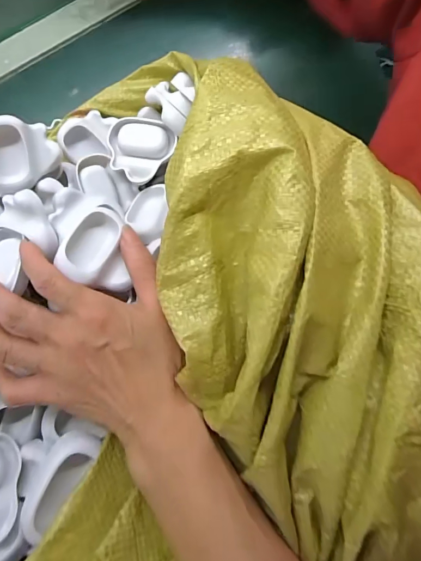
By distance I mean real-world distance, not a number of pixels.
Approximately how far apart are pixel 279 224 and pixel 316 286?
0.122 ft

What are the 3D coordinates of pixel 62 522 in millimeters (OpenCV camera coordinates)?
(-90, 133, 233)

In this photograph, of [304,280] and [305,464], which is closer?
[304,280]

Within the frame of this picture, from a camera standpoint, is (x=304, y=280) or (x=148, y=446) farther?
(x=148, y=446)

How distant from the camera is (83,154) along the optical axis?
0.313 metres

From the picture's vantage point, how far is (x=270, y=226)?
0.669 ft

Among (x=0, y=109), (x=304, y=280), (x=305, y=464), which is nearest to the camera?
(x=304, y=280)

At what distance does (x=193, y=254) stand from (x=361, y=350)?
0.327 ft

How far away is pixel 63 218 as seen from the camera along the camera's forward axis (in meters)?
0.267

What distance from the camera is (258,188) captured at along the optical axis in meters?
0.214

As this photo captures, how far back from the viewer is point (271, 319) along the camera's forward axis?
19.7cm

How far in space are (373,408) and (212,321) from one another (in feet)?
0.303

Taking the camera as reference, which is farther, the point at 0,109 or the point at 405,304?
the point at 0,109

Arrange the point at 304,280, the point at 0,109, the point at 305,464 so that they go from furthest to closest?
the point at 0,109, the point at 305,464, the point at 304,280

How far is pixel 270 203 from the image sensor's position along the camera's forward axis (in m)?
0.205

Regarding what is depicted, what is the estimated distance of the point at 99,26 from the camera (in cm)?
33.1

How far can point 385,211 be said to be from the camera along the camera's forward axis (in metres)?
0.217

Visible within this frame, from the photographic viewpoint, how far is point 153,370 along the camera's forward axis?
23.7 cm

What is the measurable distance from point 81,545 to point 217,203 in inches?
8.47

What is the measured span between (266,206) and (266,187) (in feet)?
0.039

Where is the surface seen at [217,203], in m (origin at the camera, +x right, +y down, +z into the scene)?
(0.002, -0.052, 0.216)

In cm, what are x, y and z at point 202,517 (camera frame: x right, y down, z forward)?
(-0.9, 12.8, 24.4)

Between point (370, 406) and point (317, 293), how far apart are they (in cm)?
6.6
